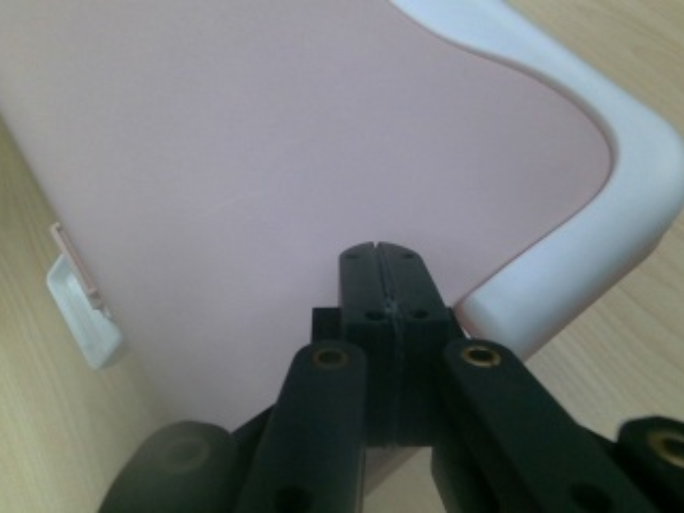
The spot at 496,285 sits 4.1 in from the camera.
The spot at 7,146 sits 12.9 in from the camera.
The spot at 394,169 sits 5.6 in from the camera.
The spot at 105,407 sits 10.3 in from the camera.
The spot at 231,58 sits 6.8 in from the camera.
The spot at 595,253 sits 4.7 in from the camera.
